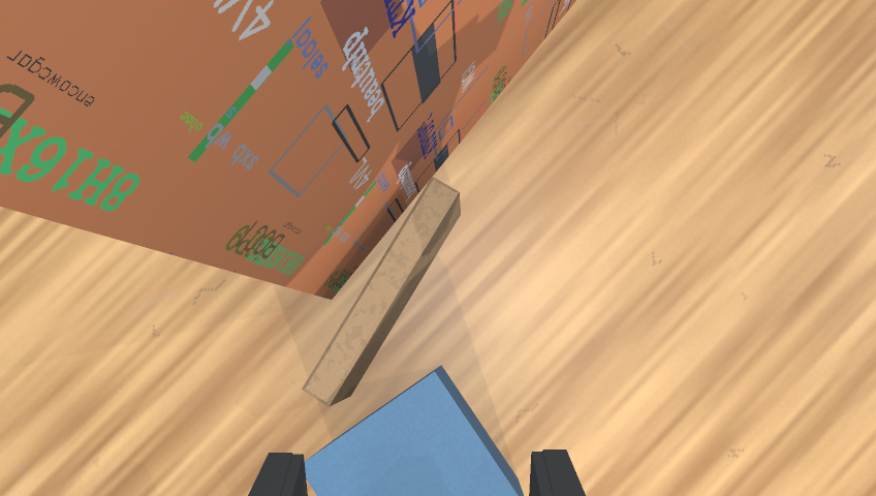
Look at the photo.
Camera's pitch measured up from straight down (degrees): 8
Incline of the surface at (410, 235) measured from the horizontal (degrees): 0
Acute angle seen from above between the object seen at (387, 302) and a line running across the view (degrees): 59
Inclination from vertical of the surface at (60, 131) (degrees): 0
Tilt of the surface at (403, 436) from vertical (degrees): 90
